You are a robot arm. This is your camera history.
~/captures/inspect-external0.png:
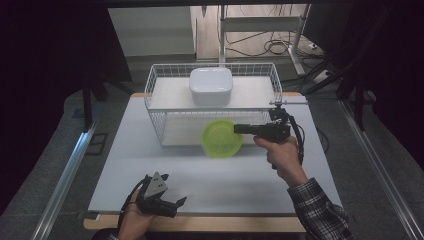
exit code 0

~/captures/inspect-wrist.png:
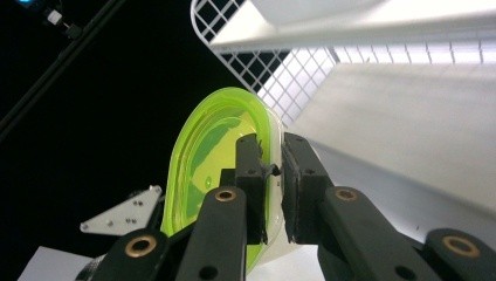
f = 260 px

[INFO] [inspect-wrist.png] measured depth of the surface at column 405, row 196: 26.4 cm
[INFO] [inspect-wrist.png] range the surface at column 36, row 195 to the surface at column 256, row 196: 127.2 cm
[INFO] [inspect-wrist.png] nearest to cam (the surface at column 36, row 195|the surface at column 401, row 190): the surface at column 401, row 190
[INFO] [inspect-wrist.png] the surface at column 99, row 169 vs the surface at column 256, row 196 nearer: the surface at column 256, row 196
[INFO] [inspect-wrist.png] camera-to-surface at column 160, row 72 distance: 107.5 cm
